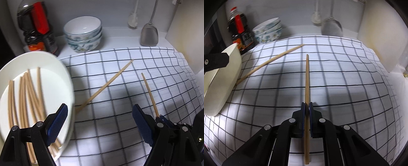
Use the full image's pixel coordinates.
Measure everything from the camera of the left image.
Operator: How far does the camera sit from the hanging brush located at column 133, row 20?
Robot: 13 inches
Operator: How far does the camera sit from the spot at pixel column 182, row 88?
Robot: 10 inches
Operator: How far does the camera sit from the spot at pixel column 39, row 8?
Robot: 6 inches
Operator: How far does the camera sit from the dark sauce bottle located at column 37, row 27?
Robot: 7 inches
